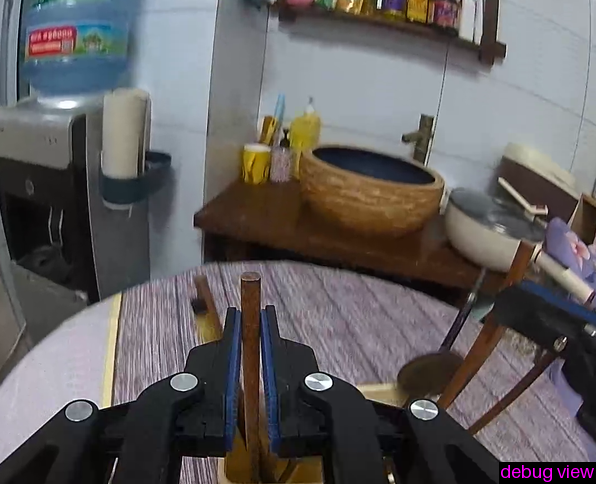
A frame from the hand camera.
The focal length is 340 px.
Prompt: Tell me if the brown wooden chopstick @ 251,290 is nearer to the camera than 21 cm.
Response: yes

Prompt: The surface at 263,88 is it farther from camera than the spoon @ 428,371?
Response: yes

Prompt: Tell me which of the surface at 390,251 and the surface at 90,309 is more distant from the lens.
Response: the surface at 390,251

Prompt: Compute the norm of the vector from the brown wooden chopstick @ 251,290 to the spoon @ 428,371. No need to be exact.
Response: 13 cm

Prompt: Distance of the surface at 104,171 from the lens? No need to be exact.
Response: 58 cm

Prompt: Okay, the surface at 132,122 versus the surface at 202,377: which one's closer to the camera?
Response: the surface at 202,377

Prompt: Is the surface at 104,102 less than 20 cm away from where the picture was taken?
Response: no

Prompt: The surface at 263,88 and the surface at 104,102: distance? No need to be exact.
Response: 63 cm

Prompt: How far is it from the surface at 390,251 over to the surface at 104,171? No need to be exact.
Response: 63 cm

